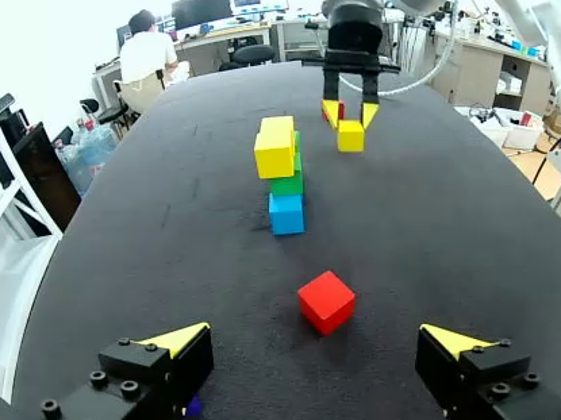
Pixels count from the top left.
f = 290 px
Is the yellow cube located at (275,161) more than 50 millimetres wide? nope
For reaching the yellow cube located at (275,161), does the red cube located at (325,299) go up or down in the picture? up
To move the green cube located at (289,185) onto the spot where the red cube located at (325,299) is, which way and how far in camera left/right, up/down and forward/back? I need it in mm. 30 millimetres right, 89 millimetres down, 69 millimetres back
